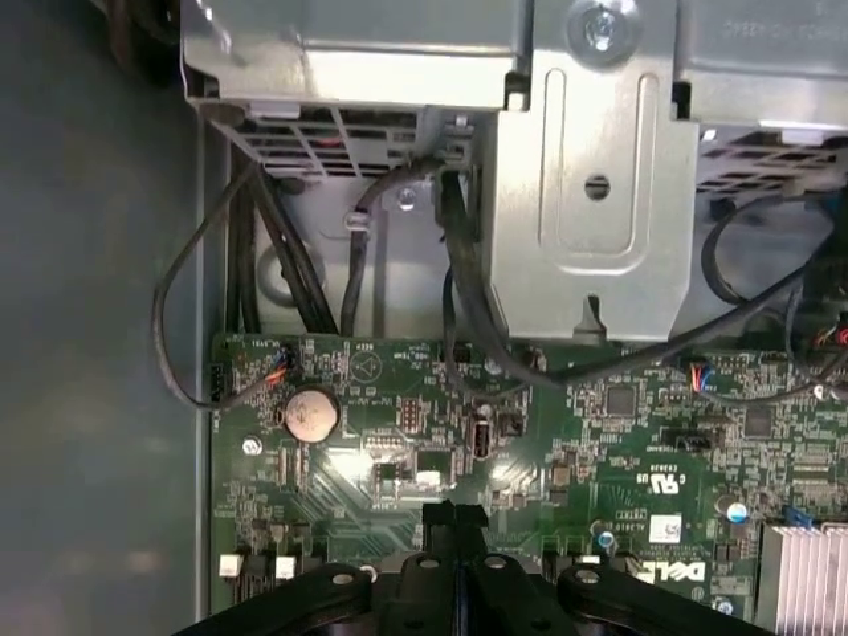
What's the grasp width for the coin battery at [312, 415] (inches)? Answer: Something like 0.9 inches.
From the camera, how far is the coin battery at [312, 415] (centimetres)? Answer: It's 20.4 centimetres away.
